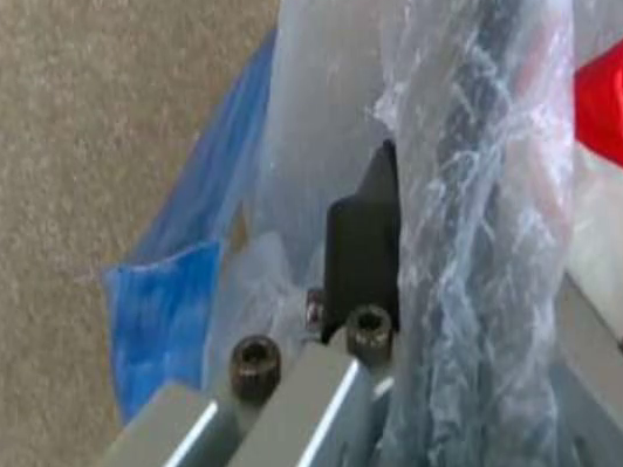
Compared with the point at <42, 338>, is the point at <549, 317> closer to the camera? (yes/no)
Yes

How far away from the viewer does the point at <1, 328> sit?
35.1 cm

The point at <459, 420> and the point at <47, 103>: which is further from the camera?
The point at <47, 103>

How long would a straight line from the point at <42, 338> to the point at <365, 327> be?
30.7 cm

